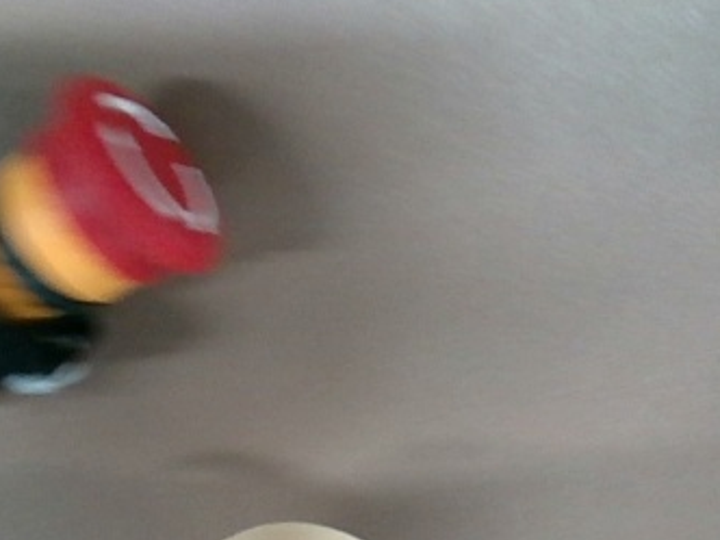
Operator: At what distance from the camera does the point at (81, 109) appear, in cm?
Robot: About 13.9 cm.
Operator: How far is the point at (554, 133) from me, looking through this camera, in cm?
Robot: About 16.9 cm.
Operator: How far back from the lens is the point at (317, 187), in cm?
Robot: About 17.0 cm.
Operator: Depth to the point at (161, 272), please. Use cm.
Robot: About 14.8 cm.
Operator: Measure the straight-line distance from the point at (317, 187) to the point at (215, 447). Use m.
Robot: About 0.062 m.
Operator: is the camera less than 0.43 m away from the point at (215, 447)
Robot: Yes.
